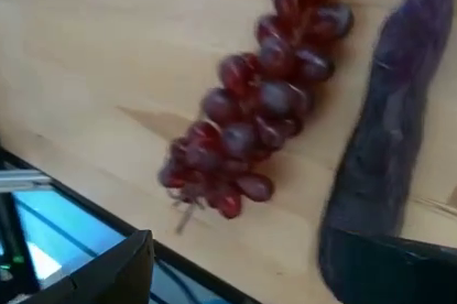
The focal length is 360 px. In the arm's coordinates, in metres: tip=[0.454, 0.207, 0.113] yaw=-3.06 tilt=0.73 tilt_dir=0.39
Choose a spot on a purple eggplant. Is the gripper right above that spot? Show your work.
Purple eggplant: pixel (372, 176)
Spot straight below the gripper: (348, 151)
Offset right in the picture ~ 0.012 m
Offset up in the picture ~ -0.008 m
Picture right, in the arm's axes = (cos(yaw), sin(yaw)) = (cos(-3.06), sin(-3.06)) = (-0.997, -0.082)
Picture up, in the arm's axes = (-sin(yaw), cos(yaw)) = (0.082, -0.997)
Move = offset right * picture right + offset up * picture up = 0.012 * (-0.997, -0.082) + (-0.008) * (0.082, -0.997) = (-0.013, 0.007) m
Target = tip + move = (0.454, 0.207) + (-0.013, 0.007) = (0.441, 0.214) m
Distance to move = sqrt((-0.013)**2 + 0.007**2) = 0.015 m
Lined up (within 0.02 m)? 0.015 < 0.02, so yes
